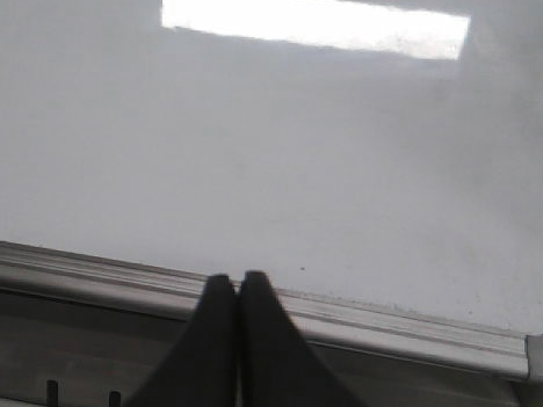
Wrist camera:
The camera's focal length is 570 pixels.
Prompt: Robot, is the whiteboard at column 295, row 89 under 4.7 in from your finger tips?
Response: No

